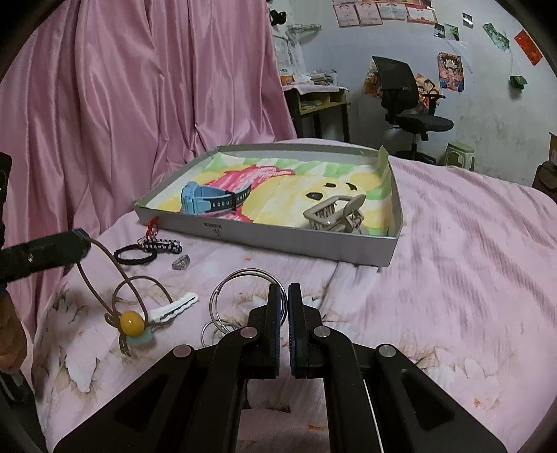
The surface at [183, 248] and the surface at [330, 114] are two hundred six centimetres apart.
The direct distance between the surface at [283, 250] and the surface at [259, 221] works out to six centimetres.
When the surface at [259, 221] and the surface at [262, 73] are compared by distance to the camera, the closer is the surface at [259, 221].
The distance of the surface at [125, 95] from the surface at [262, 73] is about sixty-seven centimetres.
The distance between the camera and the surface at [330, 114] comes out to one hundred eighty centimetres.
